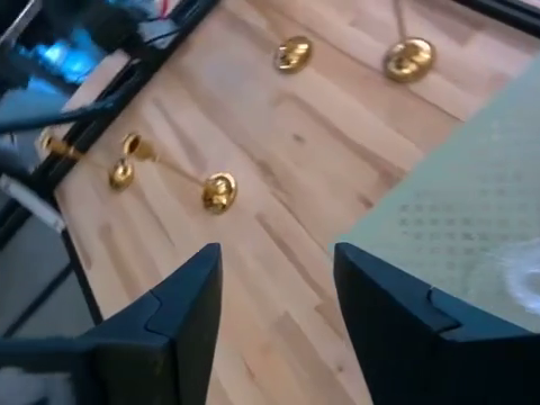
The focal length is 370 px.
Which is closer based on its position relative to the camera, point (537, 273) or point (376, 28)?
point (537, 273)

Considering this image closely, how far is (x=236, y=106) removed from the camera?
2.047ft

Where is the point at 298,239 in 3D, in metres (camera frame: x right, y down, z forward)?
(0.038, 0.050, 0.505)

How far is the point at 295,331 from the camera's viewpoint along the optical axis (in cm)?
47.1

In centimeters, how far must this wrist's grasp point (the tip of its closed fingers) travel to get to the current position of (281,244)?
40.6

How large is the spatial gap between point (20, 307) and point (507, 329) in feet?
8.647

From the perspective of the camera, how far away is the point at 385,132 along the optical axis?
49.5 centimetres

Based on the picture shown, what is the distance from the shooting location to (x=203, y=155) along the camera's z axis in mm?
624

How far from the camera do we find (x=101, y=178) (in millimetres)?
730

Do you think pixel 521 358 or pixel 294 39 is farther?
pixel 294 39

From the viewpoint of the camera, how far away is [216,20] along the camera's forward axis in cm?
71.0

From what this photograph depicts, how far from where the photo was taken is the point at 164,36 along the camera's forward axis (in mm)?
728

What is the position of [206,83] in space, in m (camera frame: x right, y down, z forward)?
(-0.118, -0.220, 0.672)

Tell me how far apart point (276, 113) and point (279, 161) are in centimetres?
8.5

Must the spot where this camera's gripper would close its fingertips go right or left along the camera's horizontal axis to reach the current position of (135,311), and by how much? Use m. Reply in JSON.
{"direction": "left", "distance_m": 0.029}

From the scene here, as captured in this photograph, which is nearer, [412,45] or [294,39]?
[412,45]

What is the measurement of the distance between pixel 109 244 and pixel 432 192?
56.7cm

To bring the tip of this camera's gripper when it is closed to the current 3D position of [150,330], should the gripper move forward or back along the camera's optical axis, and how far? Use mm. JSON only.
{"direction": "back", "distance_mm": 51}

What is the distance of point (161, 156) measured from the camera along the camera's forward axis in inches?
26.32

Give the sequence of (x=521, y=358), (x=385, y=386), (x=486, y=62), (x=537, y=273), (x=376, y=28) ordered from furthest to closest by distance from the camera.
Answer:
(x=376, y=28) → (x=486, y=62) → (x=537, y=273) → (x=385, y=386) → (x=521, y=358)

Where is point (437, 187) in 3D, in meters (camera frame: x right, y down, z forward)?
(0.134, -0.012, 0.302)

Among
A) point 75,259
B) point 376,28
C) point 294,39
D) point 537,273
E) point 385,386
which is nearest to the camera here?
point 385,386

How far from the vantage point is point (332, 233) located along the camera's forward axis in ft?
1.597

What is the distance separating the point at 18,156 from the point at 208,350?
86.2cm

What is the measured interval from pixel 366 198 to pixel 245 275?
0.649 feet

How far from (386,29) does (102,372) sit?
601 millimetres

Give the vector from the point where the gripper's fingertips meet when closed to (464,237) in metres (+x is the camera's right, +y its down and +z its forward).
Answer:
(0.141, 0.009, 0.173)
